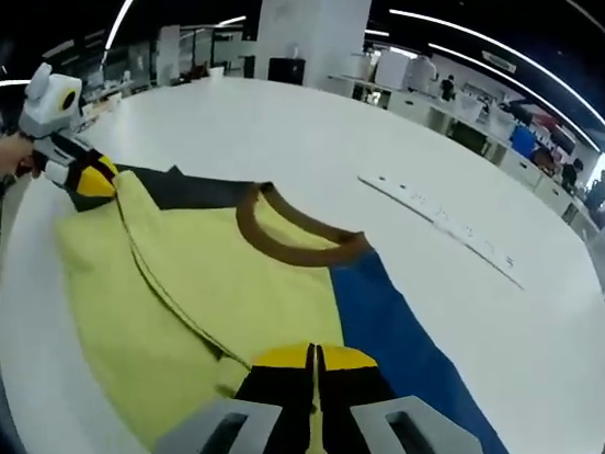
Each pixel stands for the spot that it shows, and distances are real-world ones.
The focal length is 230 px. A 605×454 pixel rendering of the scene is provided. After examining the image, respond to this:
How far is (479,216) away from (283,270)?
1.076ft

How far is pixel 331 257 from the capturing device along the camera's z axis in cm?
20.0

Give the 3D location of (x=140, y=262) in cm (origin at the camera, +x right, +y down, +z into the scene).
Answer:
(-14.3, 2.8, 16.7)

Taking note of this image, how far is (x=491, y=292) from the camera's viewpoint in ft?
0.613

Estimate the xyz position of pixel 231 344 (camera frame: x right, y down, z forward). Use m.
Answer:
(-0.046, 0.073, 0.128)

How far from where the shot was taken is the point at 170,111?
0.579m

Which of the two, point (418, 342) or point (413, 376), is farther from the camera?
point (418, 342)

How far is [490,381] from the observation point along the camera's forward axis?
0.114m

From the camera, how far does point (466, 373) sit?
12.4cm

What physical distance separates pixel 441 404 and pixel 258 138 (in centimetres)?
45.0

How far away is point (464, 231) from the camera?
26.0cm

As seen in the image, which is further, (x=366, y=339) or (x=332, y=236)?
(x=332, y=236)

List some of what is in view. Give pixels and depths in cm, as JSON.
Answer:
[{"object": "blue strip", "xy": [392, 329], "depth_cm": 15.4}, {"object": "long white strip", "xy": [441, 225], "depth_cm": 26.4}, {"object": "yellow cloth", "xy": [190, 296], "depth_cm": 15.6}, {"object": "table", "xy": [299, 132], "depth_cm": 44.4}]

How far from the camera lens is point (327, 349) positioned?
96mm

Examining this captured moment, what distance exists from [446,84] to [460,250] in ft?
21.249

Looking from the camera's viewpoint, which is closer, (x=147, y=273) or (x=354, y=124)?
(x=147, y=273)

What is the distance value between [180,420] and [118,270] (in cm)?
14.2

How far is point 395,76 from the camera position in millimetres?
1749
